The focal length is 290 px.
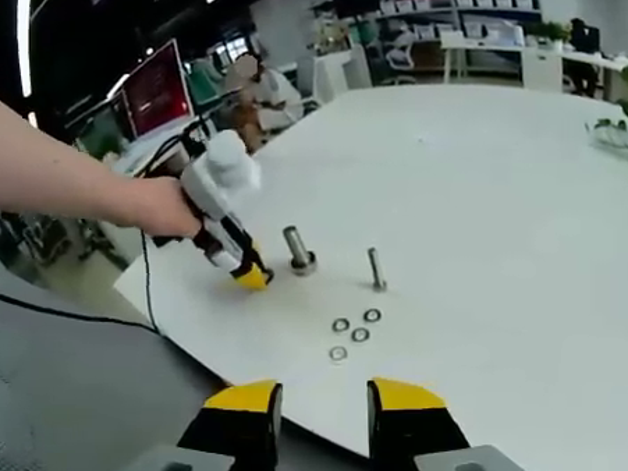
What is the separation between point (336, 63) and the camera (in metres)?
3.295

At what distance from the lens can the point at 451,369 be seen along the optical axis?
229mm

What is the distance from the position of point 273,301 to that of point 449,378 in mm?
231

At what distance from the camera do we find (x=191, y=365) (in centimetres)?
32.9

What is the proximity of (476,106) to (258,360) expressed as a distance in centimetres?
86.4

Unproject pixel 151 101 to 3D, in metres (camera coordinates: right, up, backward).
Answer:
(-0.504, 0.428, -0.749)

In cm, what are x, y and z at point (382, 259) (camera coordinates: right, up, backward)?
(8.7, -3.1, -36.8)

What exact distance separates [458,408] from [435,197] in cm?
32.3

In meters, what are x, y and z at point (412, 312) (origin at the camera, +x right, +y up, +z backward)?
(0.105, -0.081, -0.293)

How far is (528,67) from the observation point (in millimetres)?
1842

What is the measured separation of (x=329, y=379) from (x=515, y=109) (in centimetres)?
85.5

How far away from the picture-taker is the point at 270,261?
435 millimetres

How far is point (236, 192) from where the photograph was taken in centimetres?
29.0

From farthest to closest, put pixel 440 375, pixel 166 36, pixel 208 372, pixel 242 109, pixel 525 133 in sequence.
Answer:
1. pixel 166 36
2. pixel 242 109
3. pixel 525 133
4. pixel 208 372
5. pixel 440 375

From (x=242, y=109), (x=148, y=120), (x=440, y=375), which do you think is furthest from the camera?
(x=242, y=109)

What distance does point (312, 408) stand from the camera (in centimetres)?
24.1

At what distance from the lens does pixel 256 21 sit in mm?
4301

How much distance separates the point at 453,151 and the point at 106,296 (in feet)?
8.715

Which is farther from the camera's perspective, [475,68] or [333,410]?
[475,68]

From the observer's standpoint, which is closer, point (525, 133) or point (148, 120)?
point (525, 133)

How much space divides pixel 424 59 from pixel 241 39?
3.242 m

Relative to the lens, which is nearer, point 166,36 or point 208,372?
point 208,372

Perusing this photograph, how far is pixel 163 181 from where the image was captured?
28.0cm
